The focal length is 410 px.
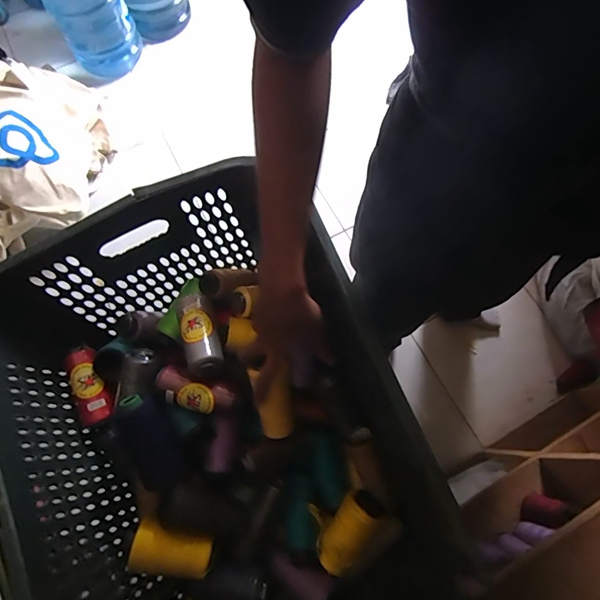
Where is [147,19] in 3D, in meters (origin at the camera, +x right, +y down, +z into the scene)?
(-0.579, -1.060, 1.552)

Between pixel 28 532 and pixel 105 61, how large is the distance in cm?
168.2

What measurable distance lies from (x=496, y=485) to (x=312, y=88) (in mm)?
787

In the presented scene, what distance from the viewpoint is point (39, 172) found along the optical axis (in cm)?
117.4

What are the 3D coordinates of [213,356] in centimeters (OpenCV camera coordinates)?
(-11.0, 7.1, 51.6)

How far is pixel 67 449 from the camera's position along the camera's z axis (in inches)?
20.25

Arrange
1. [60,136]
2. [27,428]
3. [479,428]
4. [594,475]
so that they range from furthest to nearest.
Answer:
1. [60,136]
2. [479,428]
3. [594,475]
4. [27,428]

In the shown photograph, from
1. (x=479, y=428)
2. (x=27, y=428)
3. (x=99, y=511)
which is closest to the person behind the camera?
(x=27, y=428)

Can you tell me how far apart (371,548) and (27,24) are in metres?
2.170

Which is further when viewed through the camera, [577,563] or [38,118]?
[38,118]

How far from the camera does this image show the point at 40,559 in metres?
0.400

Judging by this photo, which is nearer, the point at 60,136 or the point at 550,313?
the point at 550,313

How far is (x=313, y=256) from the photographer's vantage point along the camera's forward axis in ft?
1.428

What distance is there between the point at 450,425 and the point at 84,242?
3.463ft

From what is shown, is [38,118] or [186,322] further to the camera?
[38,118]

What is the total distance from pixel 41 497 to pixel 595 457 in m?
0.788

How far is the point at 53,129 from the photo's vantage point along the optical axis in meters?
1.301

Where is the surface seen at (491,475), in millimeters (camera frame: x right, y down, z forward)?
(417, 383, 899)

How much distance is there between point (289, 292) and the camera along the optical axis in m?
0.428

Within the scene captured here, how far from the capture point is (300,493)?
56.5 centimetres

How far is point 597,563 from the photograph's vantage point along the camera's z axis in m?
0.481

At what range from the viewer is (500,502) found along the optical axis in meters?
0.782

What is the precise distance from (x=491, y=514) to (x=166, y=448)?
630 millimetres
